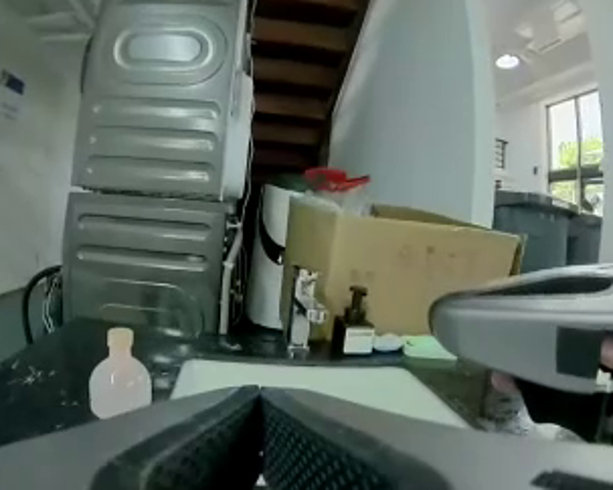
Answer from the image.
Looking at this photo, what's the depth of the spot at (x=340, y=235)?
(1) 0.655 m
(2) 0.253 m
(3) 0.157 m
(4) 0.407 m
(1) 0.655 m
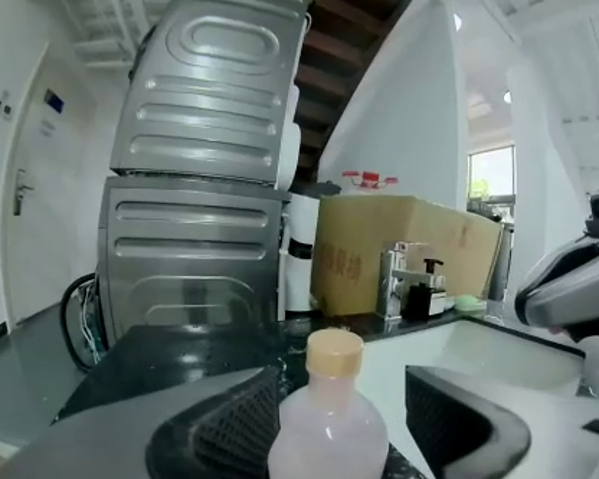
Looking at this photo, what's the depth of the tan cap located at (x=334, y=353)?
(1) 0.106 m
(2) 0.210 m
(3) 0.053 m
(1) 0.106 m
